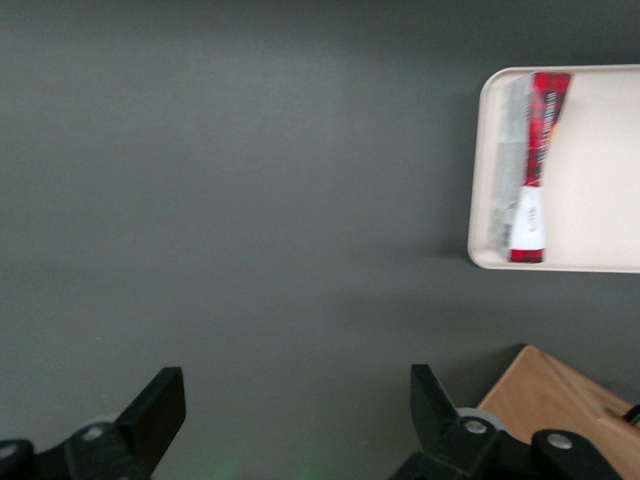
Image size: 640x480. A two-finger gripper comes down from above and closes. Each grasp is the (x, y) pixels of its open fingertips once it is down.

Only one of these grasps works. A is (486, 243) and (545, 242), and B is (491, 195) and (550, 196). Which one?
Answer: B

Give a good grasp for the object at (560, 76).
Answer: [[498, 164], [547, 173]]

